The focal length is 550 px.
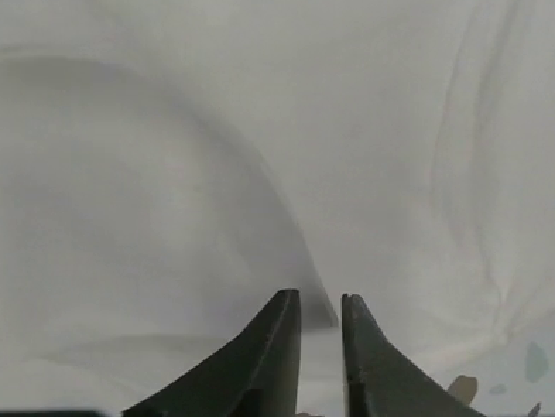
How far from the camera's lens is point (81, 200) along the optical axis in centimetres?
20.2

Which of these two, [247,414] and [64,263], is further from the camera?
[64,263]

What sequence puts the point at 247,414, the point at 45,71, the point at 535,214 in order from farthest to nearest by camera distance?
the point at 535,214 → the point at 45,71 → the point at 247,414

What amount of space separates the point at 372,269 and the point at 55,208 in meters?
0.117

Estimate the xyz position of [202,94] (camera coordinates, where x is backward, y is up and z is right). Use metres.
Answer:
(-0.196, 0.040, -0.025)

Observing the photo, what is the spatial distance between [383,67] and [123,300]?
0.129 m

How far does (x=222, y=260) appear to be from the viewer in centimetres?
21.1

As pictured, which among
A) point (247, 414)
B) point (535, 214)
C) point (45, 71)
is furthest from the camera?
point (535, 214)

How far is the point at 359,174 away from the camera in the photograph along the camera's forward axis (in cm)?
20.7

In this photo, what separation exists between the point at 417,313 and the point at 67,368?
0.138 meters

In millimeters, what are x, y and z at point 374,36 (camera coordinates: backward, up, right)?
(-195, 62, 35)

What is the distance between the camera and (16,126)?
0.636 ft

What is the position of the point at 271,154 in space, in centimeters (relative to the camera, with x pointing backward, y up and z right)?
(-20.3, 1.9, -0.1)

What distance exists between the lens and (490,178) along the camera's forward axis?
8.31 inches

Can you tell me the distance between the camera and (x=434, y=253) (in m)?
0.217

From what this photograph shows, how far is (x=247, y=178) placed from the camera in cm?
20.4

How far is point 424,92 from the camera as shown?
0.201 meters

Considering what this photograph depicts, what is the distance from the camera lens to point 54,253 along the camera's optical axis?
8.11 inches

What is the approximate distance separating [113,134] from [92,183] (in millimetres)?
19

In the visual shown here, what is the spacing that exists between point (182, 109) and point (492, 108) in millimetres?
115

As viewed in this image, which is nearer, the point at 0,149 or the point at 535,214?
the point at 0,149

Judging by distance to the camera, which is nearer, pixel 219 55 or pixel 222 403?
pixel 222 403

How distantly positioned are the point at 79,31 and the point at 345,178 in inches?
4.03
